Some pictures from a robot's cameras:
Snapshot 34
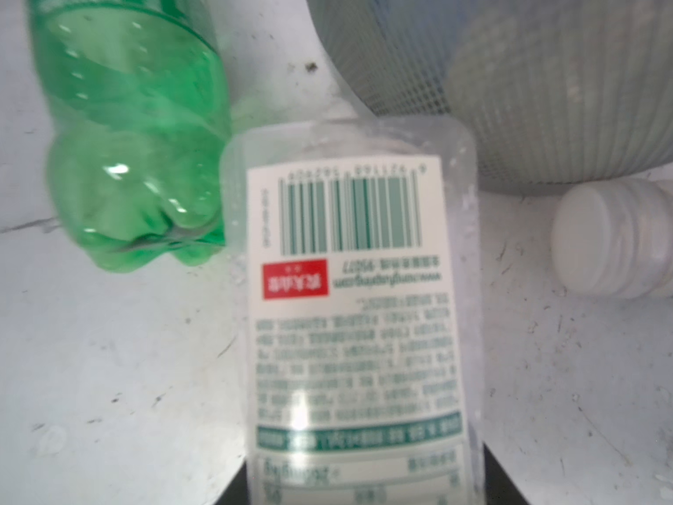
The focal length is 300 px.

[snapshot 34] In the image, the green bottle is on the left.
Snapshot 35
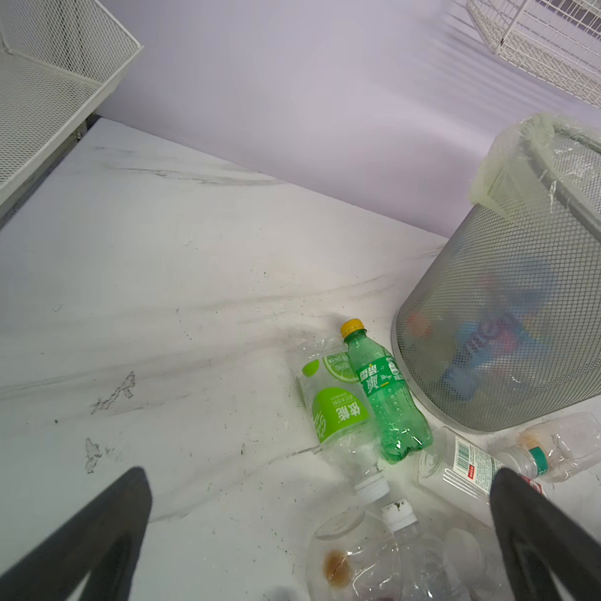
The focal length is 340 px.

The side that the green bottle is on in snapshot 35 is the right.
